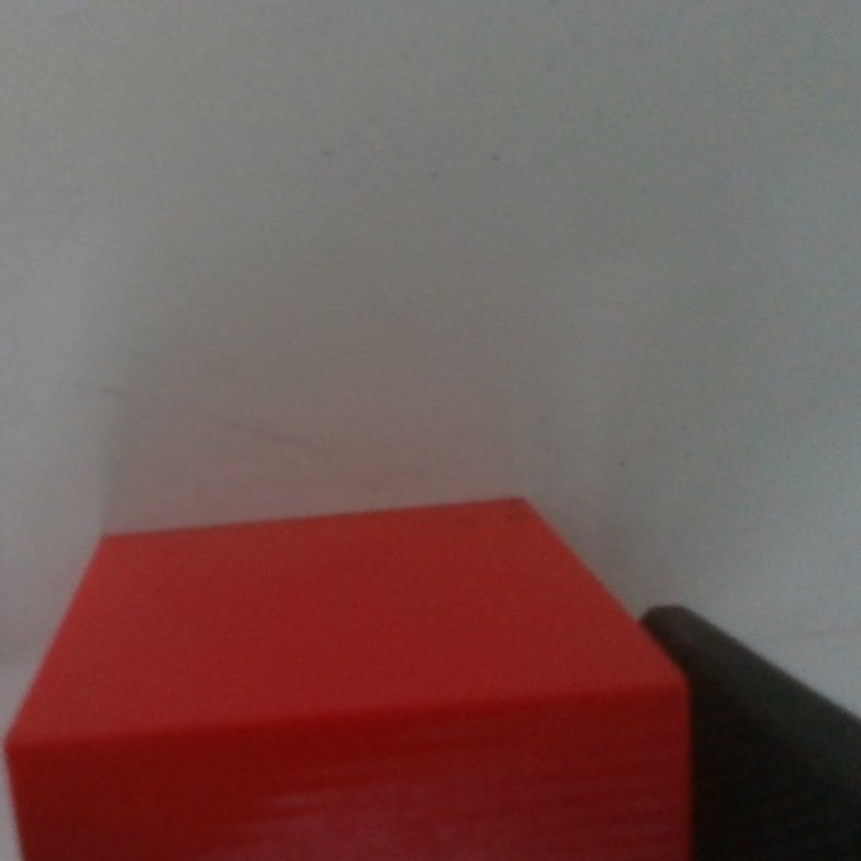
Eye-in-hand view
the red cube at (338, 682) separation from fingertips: 3 centimeters
